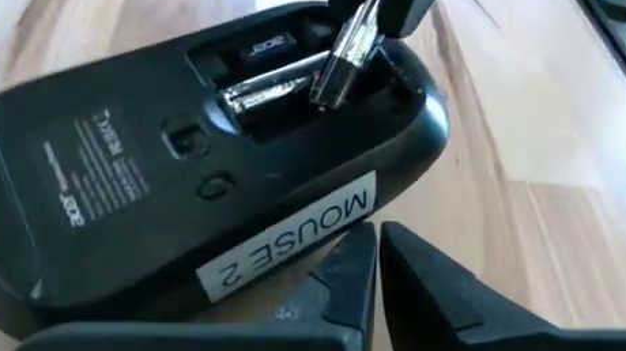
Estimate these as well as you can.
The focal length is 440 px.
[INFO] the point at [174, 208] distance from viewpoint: 83 millimetres.
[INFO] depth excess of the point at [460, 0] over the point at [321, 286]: 142 millimetres.
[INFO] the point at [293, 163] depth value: 92 millimetres.
